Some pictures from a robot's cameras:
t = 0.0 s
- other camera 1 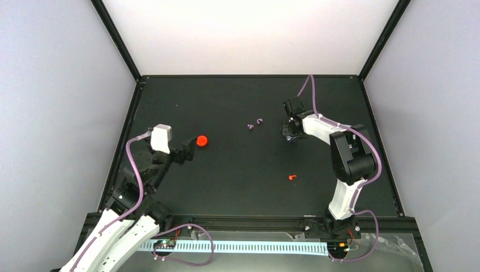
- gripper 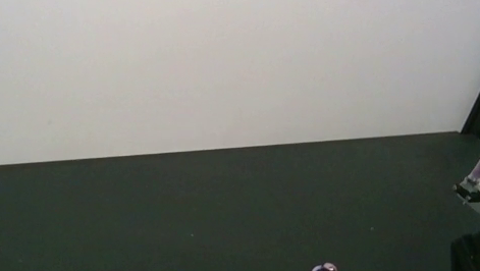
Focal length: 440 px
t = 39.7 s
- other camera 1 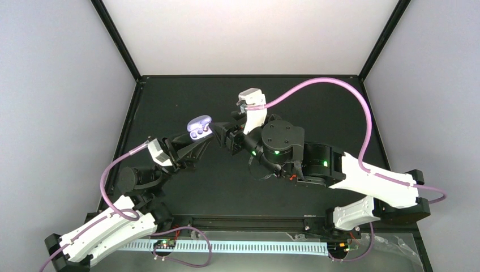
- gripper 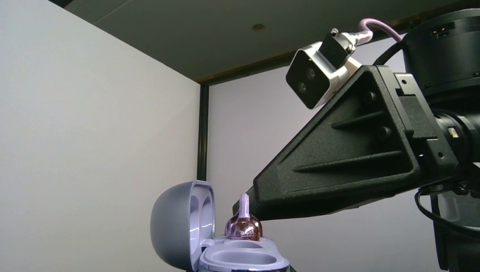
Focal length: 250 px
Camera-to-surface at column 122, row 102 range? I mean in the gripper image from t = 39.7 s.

About 76.2 cm.

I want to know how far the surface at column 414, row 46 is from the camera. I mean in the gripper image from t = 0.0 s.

About 81.8 cm.

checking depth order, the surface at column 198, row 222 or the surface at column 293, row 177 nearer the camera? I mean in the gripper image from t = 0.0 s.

The surface at column 198, row 222.

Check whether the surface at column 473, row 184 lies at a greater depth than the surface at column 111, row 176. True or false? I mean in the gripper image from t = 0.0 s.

False.

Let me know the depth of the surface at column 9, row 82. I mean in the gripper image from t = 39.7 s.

About 53.3 cm.

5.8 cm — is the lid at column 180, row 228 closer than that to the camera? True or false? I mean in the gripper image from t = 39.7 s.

False.

